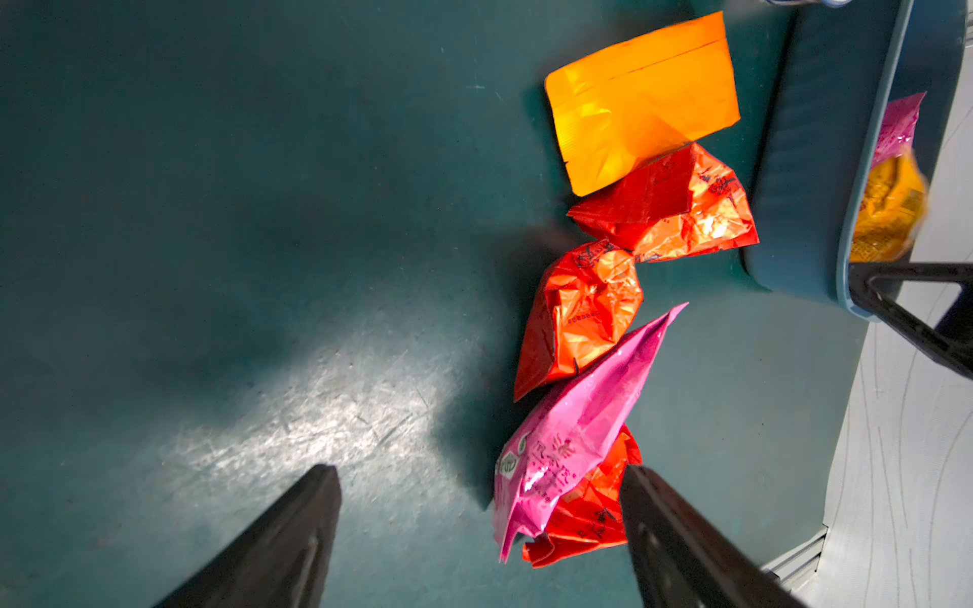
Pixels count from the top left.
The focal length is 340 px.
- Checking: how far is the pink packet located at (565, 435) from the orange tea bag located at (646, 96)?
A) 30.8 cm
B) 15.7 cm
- B)
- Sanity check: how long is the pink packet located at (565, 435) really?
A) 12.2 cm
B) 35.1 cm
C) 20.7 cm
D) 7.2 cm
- A)
